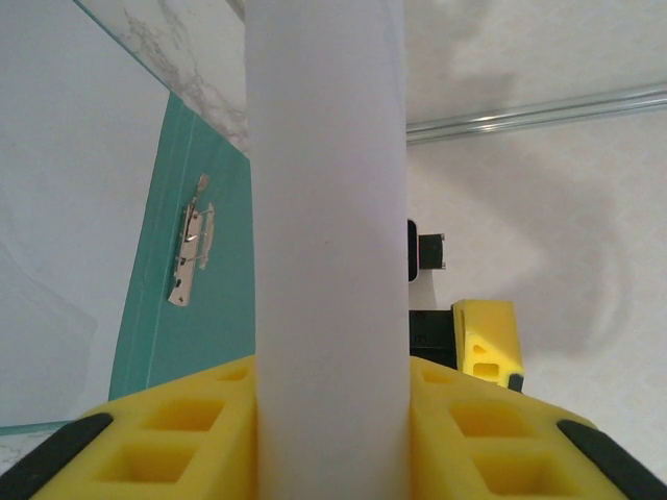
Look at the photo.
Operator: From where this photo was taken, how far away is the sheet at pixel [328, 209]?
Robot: It's 6.9 cm away.
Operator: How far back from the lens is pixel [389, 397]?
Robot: 7.0 cm from the camera.
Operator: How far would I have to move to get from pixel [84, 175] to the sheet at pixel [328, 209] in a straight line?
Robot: Estimated: 31.2 cm.
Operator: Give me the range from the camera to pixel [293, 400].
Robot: 6.9 cm, roughly.
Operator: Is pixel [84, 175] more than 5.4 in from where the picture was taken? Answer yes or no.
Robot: yes
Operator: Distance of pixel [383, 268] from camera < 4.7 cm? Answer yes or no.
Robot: no
